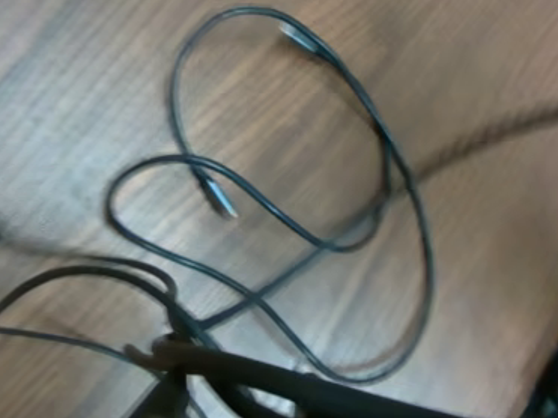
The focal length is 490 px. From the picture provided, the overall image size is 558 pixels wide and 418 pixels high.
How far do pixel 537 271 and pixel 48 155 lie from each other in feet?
1.336

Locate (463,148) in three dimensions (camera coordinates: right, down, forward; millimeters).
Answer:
(153, -50, 418)

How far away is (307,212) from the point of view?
1.168 feet

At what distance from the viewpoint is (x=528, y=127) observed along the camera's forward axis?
0.449 m

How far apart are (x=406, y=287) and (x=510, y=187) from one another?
0.454 ft

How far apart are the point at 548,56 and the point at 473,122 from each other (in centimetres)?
11.4

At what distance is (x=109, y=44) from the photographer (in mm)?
307

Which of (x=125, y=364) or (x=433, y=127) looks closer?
(x=125, y=364)

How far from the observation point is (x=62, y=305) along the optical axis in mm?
286

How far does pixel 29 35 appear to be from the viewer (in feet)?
0.947

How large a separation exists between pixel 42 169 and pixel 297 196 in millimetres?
170

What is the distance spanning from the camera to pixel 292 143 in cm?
35.5

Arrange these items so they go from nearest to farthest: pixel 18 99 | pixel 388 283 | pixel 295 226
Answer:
pixel 18 99
pixel 295 226
pixel 388 283

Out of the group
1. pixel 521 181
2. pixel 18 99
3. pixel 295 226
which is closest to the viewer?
pixel 18 99

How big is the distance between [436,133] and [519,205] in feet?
0.345

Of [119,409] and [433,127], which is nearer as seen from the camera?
[119,409]

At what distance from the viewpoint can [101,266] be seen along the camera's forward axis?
0.297 m

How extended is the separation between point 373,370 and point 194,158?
0.206 metres

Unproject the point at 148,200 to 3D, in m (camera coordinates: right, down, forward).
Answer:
(-0.085, -0.005, 0.311)

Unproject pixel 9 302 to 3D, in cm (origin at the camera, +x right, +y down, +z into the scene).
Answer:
(-15.8, 5.5, 27.5)

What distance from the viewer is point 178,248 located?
1.039 feet

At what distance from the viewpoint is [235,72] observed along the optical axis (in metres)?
0.341

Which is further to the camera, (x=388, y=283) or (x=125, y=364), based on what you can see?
(x=388, y=283)
